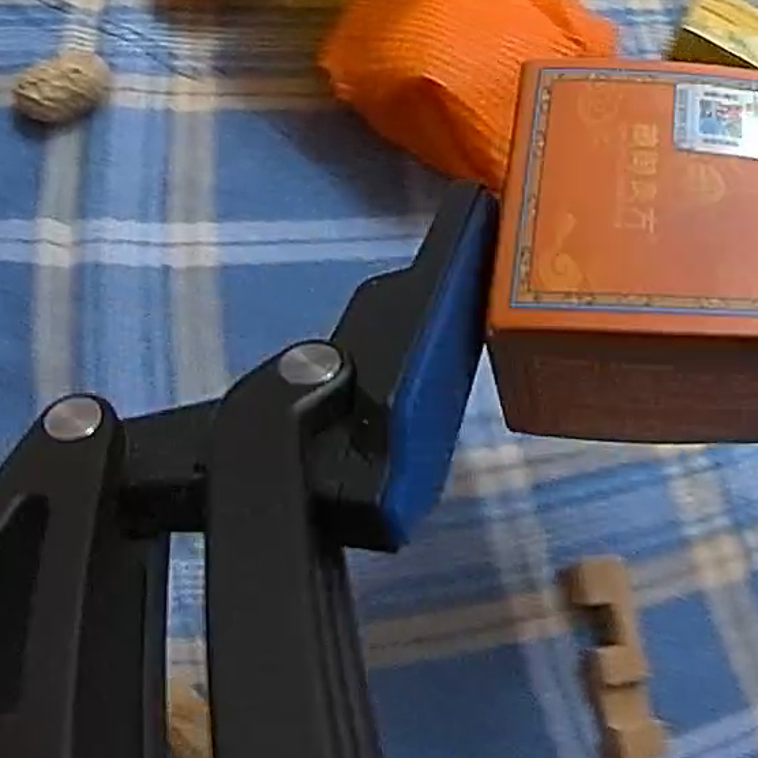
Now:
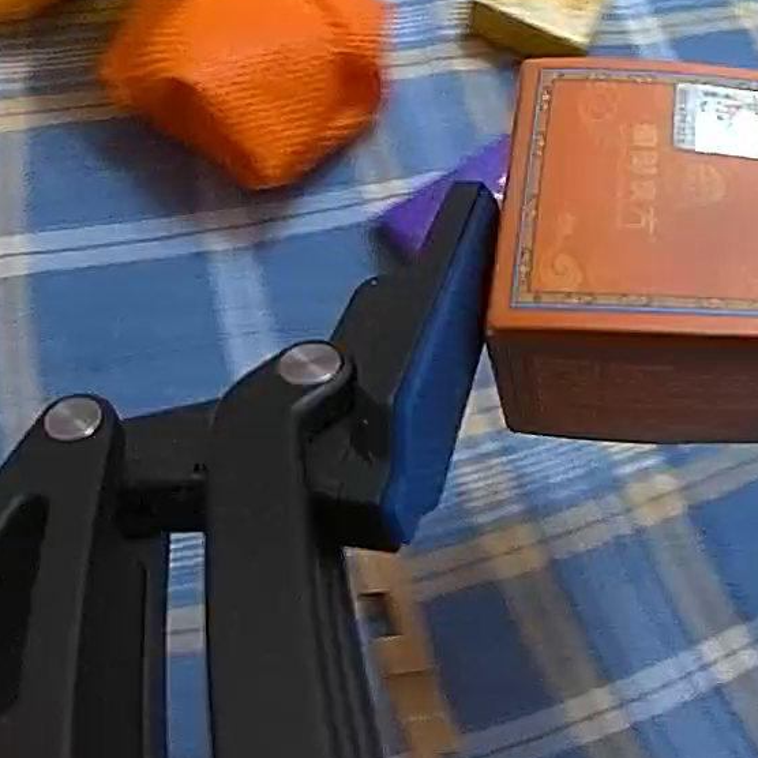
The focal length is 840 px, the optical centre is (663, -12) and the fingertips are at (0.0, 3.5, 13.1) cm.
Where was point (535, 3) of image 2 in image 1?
[742, 38]
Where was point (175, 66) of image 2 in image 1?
[416, 66]
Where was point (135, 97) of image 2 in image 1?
[355, 92]
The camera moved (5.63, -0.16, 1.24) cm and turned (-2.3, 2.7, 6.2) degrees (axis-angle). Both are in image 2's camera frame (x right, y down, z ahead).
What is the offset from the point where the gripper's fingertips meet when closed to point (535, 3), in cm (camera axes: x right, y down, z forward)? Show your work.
Match in image 1: (742, 38)
Lens distortion: small
Without the rotation = (742, 38) rotated by (2.3, -2.7, -6.2) degrees = (705, -2)
Shift in x = 705 − 535 = 170 px
Pixels from centre = 705 − 663 = 42 px
Depth = (focal length × move right − pixels from centre × move ahead) / shift = (840 × 5.63 − 42 × 1.24) / 170 = (4729.2 − 52.08) / 170 = 4677.12 / 170 = 27.5 cm
Right of the camera = (x − centre x) × depth / focal length = (535 − 663) × 27.5 / 840 = -4.2 cm
Down from the camera = (y − centre y) × depth / focal length = (3 − (-12)) × 27.5 / 840 = 0.5 cm
From the fingertips = (right, down, depth) − fingertips = (-4.2, 0.5, 27.5) − (0.0, 3.5, 13.1) = (-4.2, -3.0, 14.4) cm
Between the fingers? no
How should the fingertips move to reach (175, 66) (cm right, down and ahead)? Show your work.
Match in image 1: (416, 66)
Lens distortion: too large to triangulate
Estimated depth ≈ 18.7 cm
Right of the camera ≈ -12.4 cm
Down from the camera ≈ 2.0 cm
From the fingertips = (right, down, depth) − fingertips = (-12.4, 2.0, 18.7) − (0.0, 3.5, 13.1) = (-12.4, -1.5, 5.6) cm
Between the fingers? no
